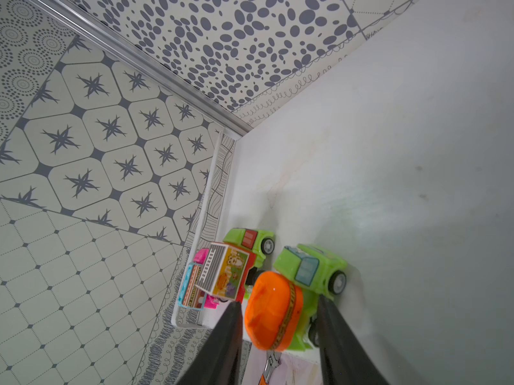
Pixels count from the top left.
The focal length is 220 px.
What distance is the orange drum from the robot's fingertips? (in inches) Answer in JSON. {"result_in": 0.1}
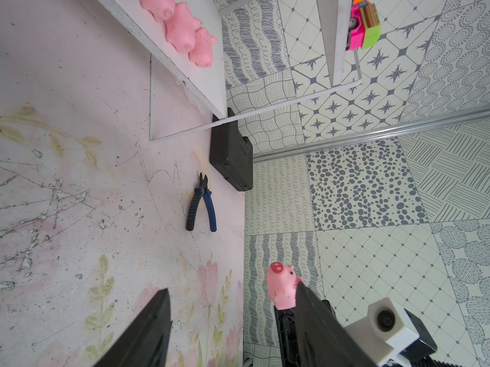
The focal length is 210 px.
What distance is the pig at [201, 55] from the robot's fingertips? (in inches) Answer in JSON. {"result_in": 10.0}
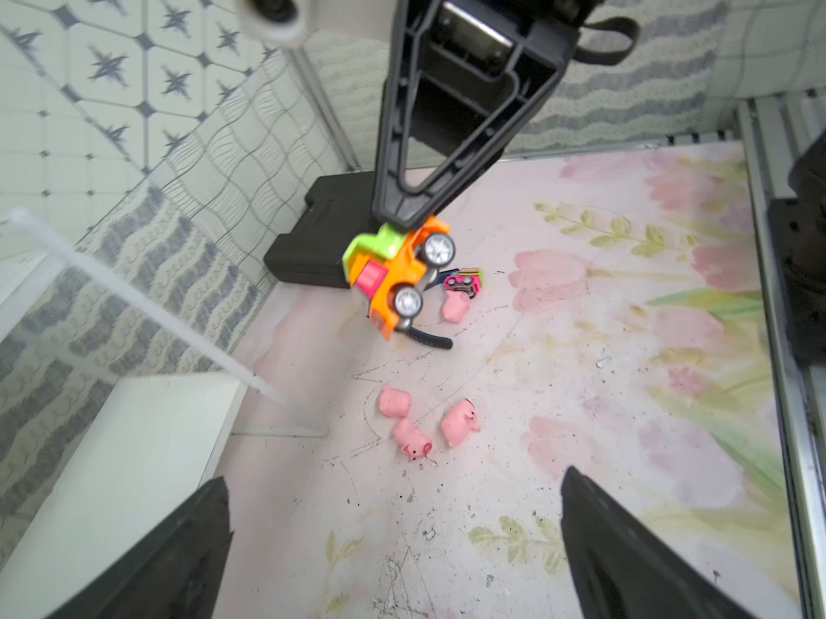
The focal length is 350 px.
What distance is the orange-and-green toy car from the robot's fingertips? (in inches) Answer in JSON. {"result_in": 2.8}
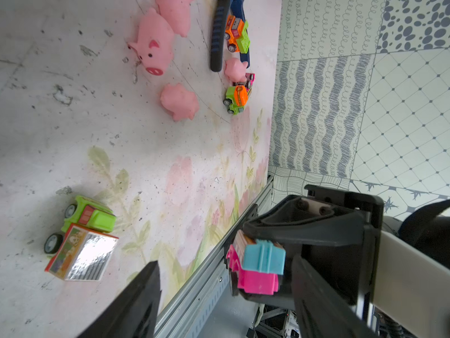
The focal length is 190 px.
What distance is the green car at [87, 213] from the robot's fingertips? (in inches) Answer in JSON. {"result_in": 4.5}
